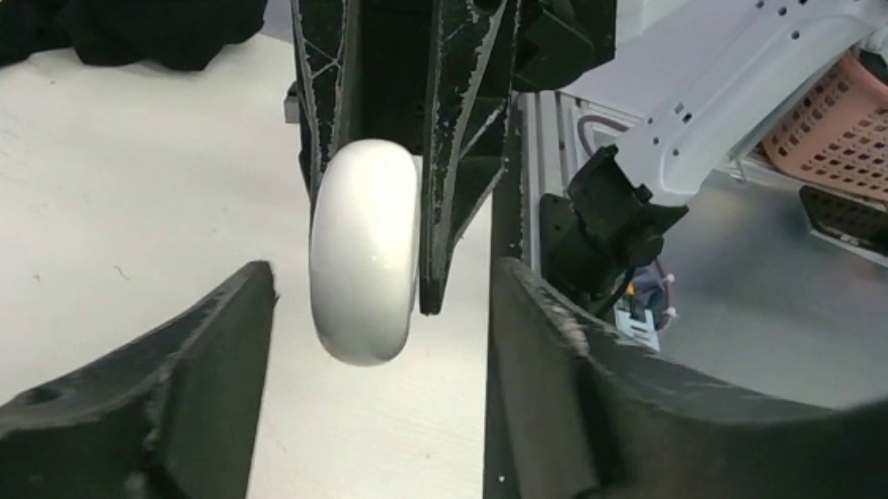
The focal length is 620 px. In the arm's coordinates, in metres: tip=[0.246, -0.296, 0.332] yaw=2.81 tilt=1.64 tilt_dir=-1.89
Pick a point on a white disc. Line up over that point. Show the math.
White disc: at (366, 227)
Where the gripper would land: (381, 270)
Offset right in the picture ≈ -0.009 m
Offset up in the picture ≈ -0.011 m, ignoring height (the point only appears above the landing spot because of the viewpoint)
Picture right, in the arm's axes = (cos(yaw), sin(yaw)) = (cos(2.81), sin(2.81)) = (-0.946, 0.326)
Picture up, in the arm's axes = (-sin(yaw), cos(yaw)) = (-0.326, -0.946)
Move = offset right × picture right + offset up × picture up = -0.009 × (-0.946, 0.326) + (-0.011) × (-0.326, -0.946) = (0.012, 0.007) m
Goal = tip + move = (0.246, -0.296) + (0.012, 0.007) = (0.258, -0.289) m
Length of the move = √(0.012² + 0.007²) = 0.014 m
Lined up before moving (within 0.02 m)? 0.014 < 0.02, so yes
